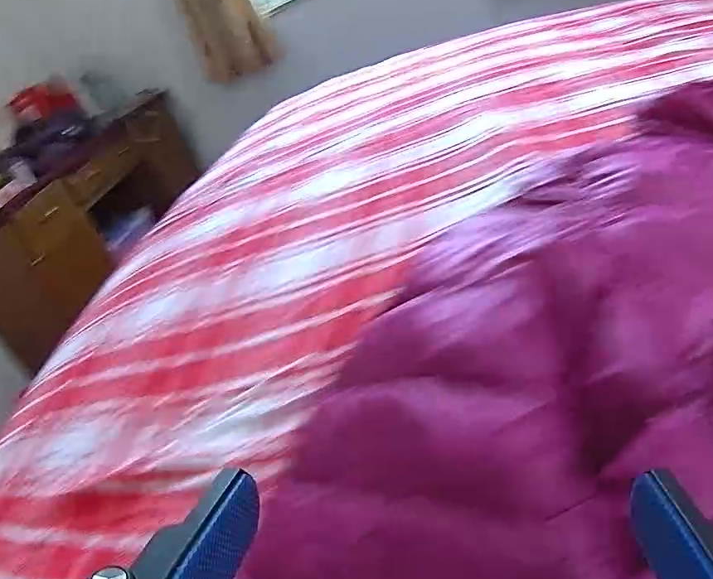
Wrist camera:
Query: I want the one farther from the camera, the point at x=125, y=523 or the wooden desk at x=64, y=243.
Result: Depth comparison of the point at x=125, y=523 and the wooden desk at x=64, y=243: the farther is the wooden desk at x=64, y=243.
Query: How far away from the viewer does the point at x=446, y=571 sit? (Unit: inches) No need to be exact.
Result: Along the camera's viewing axis, the point at x=446, y=571 is 5 inches out.
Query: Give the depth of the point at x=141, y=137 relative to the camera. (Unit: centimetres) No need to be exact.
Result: In camera coordinates, the point at x=141, y=137 has a depth of 203 centimetres.
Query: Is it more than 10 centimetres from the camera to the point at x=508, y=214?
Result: Yes.
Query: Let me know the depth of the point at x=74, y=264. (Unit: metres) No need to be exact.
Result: In camera coordinates, the point at x=74, y=264 has a depth of 1.58 metres.
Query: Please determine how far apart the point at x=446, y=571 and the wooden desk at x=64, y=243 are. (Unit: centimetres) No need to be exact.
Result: Between the point at x=446, y=571 and the wooden desk at x=64, y=243, the distance is 177 centimetres.
